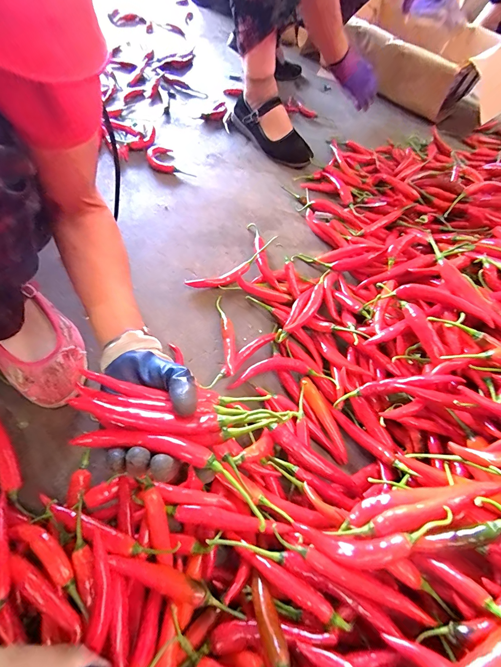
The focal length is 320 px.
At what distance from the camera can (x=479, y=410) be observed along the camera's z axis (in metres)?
0.34

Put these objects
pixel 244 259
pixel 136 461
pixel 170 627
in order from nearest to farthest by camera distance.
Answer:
pixel 136 461
pixel 170 627
pixel 244 259

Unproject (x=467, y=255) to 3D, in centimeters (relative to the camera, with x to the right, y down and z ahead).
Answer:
(32.3, -11.6, 47.5)

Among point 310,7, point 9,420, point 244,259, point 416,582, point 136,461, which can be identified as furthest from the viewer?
point 310,7

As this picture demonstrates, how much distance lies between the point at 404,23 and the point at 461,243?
0.96 metres

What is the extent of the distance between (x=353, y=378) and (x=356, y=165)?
1.791 feet

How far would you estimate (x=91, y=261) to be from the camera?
1.135ft

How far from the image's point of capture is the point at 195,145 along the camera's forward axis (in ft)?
2.43

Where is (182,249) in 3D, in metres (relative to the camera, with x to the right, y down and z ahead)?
(-0.123, -0.152, 0.575)

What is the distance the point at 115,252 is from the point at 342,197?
50.4 cm

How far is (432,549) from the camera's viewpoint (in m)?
0.26

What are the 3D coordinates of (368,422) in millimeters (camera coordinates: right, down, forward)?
(153, 117, 415)

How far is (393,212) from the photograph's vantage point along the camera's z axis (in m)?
0.64

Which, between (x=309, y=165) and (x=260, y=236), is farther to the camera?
(x=309, y=165)

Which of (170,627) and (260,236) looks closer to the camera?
(170,627)

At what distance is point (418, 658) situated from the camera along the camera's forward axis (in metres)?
0.23

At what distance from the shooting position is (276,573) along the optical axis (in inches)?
11.27

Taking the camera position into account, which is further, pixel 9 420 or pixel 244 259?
pixel 244 259

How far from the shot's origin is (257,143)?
762 millimetres

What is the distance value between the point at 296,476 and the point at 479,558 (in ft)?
0.55

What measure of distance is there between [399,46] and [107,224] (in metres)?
1.00

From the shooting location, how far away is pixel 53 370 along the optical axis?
0.39 m

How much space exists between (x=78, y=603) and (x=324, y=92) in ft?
4.18
